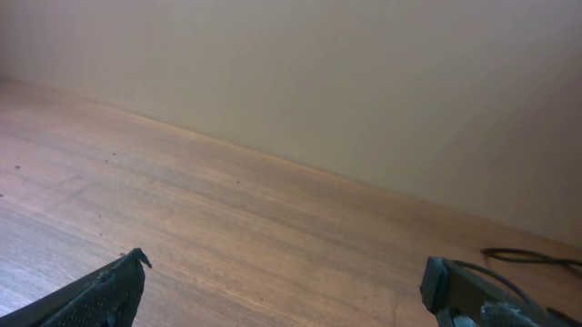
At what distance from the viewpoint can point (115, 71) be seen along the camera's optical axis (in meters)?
0.710

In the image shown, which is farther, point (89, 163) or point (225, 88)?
point (225, 88)

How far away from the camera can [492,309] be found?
66 millimetres

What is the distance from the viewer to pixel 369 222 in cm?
48.8

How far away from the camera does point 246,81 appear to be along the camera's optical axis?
0.627 metres

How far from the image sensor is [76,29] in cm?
70.1

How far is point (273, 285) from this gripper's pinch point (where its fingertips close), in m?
0.261

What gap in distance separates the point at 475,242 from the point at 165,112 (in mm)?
698

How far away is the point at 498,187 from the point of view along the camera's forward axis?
56.0 centimetres

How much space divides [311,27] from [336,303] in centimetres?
47.3

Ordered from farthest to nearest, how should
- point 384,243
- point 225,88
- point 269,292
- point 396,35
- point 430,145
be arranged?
point 225,88, point 430,145, point 396,35, point 384,243, point 269,292

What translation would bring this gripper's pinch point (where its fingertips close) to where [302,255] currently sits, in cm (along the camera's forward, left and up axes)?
(29.1, -1.9, -8.7)

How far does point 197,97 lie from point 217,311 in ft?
1.650

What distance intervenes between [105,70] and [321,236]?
2.182 ft

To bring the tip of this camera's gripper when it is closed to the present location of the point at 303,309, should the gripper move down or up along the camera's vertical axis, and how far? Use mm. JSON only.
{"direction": "down", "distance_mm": 121}

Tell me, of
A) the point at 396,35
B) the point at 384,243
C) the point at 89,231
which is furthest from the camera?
the point at 396,35

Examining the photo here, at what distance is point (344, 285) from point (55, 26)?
87.8 centimetres

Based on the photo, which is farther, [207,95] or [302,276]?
[207,95]

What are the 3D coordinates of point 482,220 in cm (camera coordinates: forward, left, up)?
(57.3, -38.1, -11.3)

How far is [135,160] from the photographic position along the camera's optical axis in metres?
0.525

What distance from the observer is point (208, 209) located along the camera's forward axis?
0.437 metres

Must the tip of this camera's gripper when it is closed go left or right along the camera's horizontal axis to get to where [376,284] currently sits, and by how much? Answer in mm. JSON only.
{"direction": "right", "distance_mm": 111}

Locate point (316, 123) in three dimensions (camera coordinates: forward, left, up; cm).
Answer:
(61.8, -6.0, 8.1)

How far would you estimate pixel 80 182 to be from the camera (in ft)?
1.428

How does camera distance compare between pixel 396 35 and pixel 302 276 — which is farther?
pixel 396 35

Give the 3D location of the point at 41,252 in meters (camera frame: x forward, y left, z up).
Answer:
(0.311, 0.263, -0.095)

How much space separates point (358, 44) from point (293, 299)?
1.470 feet
